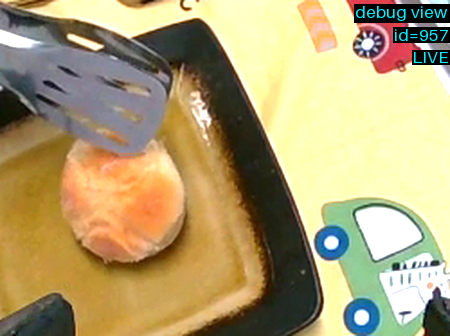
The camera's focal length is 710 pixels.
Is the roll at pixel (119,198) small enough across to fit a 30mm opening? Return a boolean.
false

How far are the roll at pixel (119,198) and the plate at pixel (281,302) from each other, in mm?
about 95mm

